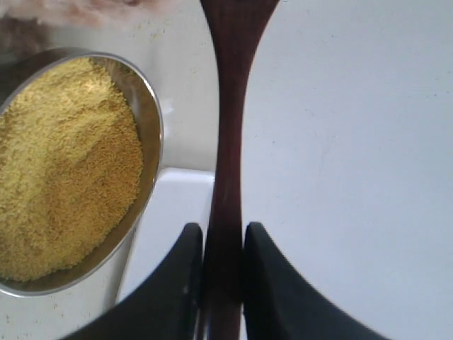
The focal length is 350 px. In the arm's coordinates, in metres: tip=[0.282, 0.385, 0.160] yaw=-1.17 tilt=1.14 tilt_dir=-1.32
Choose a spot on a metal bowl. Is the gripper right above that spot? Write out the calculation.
Metal bowl: at (16, 76)
Going straight down, the gripper lands: left of the picture
Offset right in the picture ≈ 0.020 m
Offset up in the picture ≈ 0.039 m
Picture right, in the arm's axes = (cos(yaw), sin(yaw)) = (cos(-1.17), sin(-1.17)) = (0.390, -0.921)
Picture up, in the arm's axes = (-sin(yaw), cos(yaw)) = (0.921, 0.390)
Move = offset right × picture right + offset up × picture up = 0.020 × (0.390, -0.921) + 0.039 × (0.921, 0.390) = (0.044, -0.003) m
New position = tip + move = (0.282, 0.385) + (0.044, -0.003) = (0.326, 0.382) m
Length of the move = √(0.044² + (-0.003)²) = 0.044 m
Lined up (within 0.02 m)? 0.044 ≥ 0.02, so no
